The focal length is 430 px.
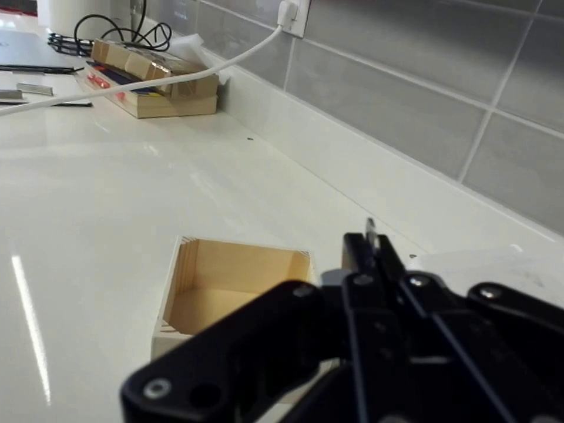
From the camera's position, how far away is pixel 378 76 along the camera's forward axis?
0.644 meters

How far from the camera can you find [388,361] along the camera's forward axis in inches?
3.38

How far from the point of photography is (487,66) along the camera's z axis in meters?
0.514

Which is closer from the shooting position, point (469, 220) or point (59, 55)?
point (469, 220)

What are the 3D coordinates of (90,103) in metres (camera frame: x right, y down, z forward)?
(-0.369, -0.208, 0.837)

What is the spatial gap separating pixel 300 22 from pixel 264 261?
1.694 feet

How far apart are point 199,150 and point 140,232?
0.280 meters

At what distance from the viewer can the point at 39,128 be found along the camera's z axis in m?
0.690

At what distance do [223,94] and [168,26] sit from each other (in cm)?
37.1

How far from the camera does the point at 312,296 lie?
118mm

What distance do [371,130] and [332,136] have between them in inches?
2.88

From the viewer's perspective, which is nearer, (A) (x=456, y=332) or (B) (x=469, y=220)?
(A) (x=456, y=332)

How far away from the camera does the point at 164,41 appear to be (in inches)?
47.24

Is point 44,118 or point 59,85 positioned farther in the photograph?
point 59,85

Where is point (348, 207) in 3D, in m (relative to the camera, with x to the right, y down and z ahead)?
(0.103, -0.007, 0.669)

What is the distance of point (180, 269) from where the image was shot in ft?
1.326

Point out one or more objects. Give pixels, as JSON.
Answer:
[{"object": "cake spatula", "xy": [371, 228]}]

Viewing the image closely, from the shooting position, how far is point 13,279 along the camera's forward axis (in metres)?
0.396
